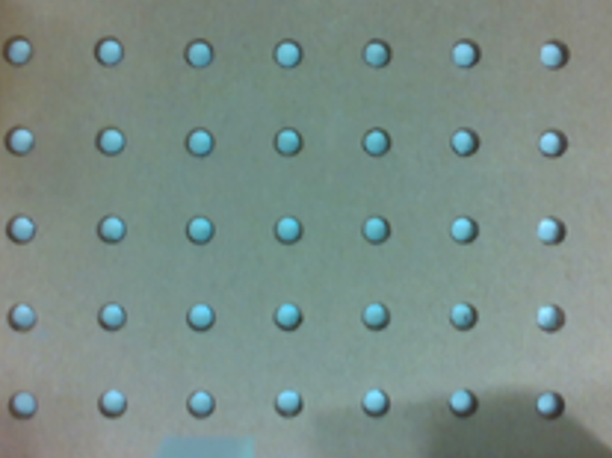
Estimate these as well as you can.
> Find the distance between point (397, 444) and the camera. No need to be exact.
That's 26 cm.
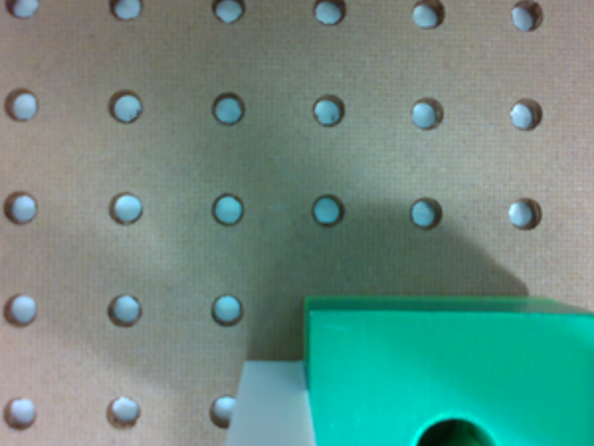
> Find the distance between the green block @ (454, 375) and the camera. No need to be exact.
That's 12 cm.
